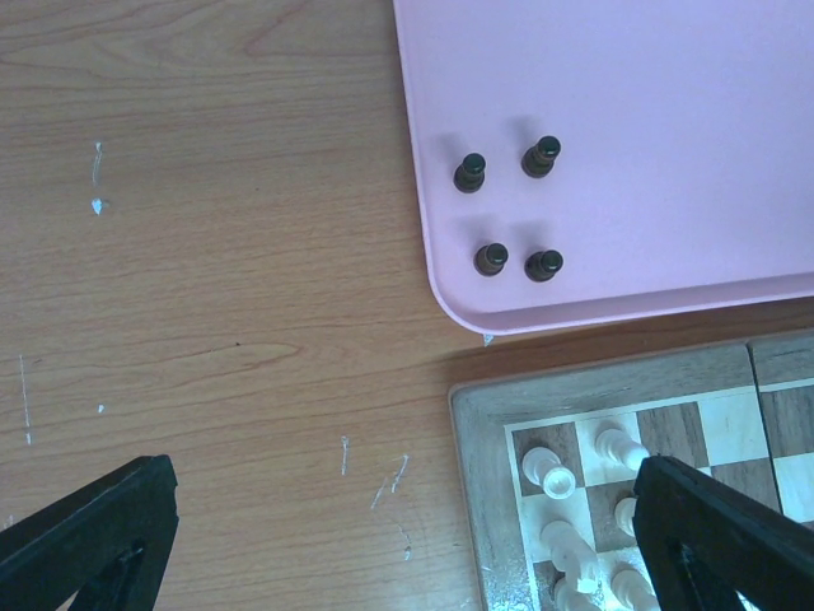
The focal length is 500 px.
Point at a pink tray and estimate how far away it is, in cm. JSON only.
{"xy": [674, 204], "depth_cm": 26.1}
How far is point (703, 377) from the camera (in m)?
0.232
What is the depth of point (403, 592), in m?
0.250
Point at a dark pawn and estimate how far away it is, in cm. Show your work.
Location: (538, 159)
Edges: (527, 172), (558, 141)
Size in the image = √((558 - 527)² + (172 - 141)²) = 44 px
Real size ≈ 2.3 cm
Depth = focal length · real size / size in the image = 500 · 2.3 / 44 = 26.1 cm
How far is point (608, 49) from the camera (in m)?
0.267
